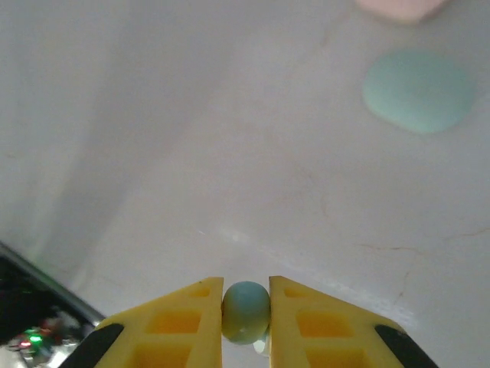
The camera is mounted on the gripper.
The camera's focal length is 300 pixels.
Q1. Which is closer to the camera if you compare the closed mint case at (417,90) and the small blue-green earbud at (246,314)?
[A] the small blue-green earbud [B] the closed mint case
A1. A

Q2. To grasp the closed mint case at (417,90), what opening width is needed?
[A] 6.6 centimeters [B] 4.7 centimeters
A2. A

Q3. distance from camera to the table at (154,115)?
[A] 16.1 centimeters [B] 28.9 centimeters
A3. B

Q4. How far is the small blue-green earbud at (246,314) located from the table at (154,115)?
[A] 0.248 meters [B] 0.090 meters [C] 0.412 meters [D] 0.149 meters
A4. A

